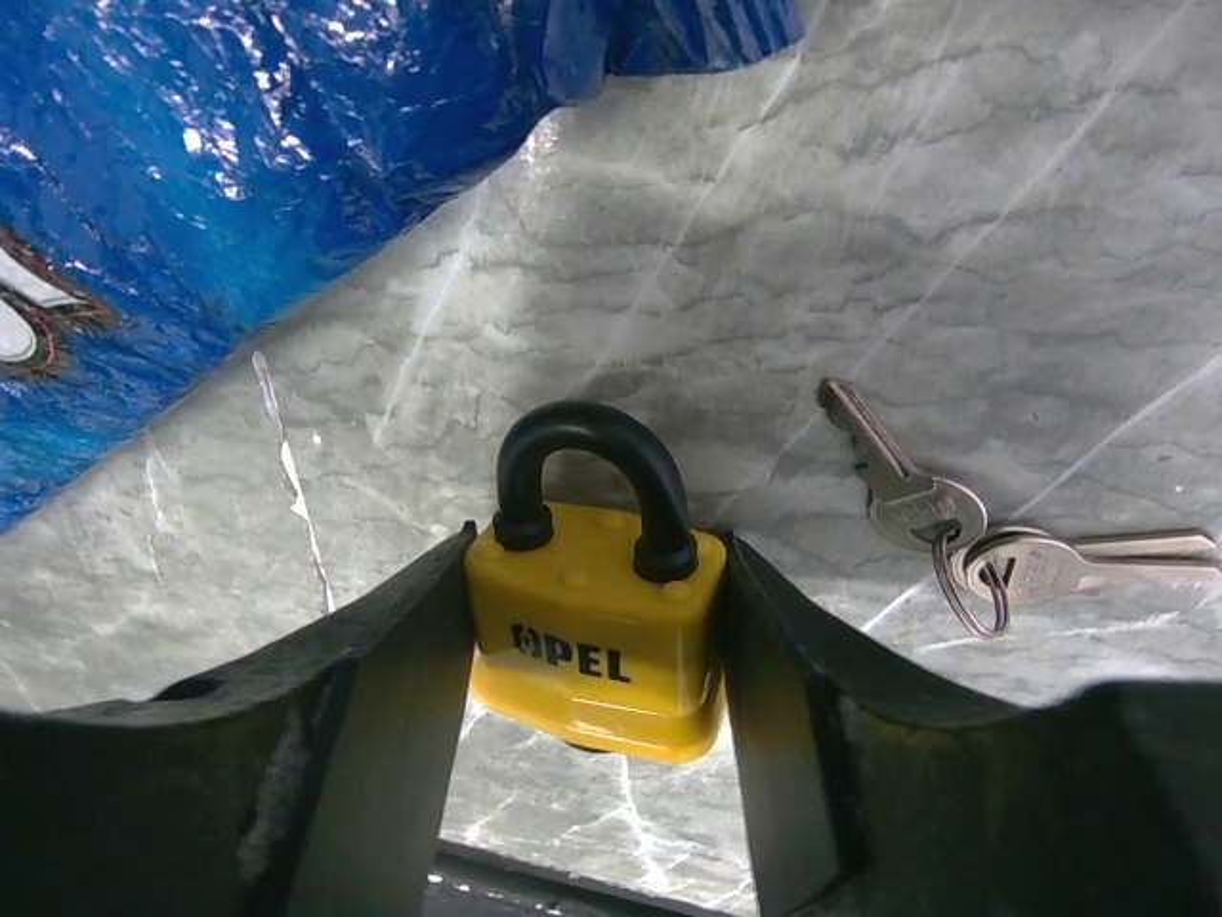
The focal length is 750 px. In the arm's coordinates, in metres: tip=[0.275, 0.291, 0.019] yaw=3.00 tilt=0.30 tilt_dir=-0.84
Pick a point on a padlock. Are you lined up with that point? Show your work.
Padlock: at (592, 600)
Where the gripper would land: (598, 547)
Offset right in the image: about 0.007 m
Offset up in the image: about 0.016 m (measured parallel to the ground, though from here the point appears below the landing spot)
Image right, in the arm's axes = (cos(yaw), sin(yaw)) = (cos(3.00), sin(3.00)) = (-0.990, 0.141)
Image up, in the arm's axes = (-sin(yaw), cos(yaw)) = (-0.141, -0.990)
Move = offset right * image right + offset up * image up = 0.007 * (-0.990, 0.141) + 0.016 * (-0.141, -0.990) = (-0.009, -0.015) m
Goal = tip + move = (0.275, 0.291) + (-0.009, -0.015) = (0.266, 0.276) m
Length of the move = sqrt((-0.009)^2 + (-0.015)^2) = 0.017 m
Lined up (within 0.02 m)? 0.017 < 0.02, so yes
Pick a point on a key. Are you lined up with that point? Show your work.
Key: at (913, 505)
Where the gripper would land: (598, 547)
Offset right in the image: about 0.056 m
Offset up in the image: about 0.019 m
Image right, in the arm's axes = (cos(yaw), sin(yaw)) = (cos(3.00), sin(3.00)) = (-0.990, 0.141)
Image up, in the arm's axes = (-sin(yaw), cos(yaw)) = (-0.141, -0.990)
Move = offset right * image right + offset up * image up = 0.056 * (-0.990, 0.141) + 0.019 * (-0.141, -0.990) = (-0.058, -0.011) m
Goal = tip + move = (0.275, 0.291) + (-0.058, -0.011) = (0.217, 0.280) m
Length of the move = sqrt((-0.058)^2 + (-0.011)^2) = 0.059 m
Lined up (within 0.02 m)? 0.059 >= 0.02, so no
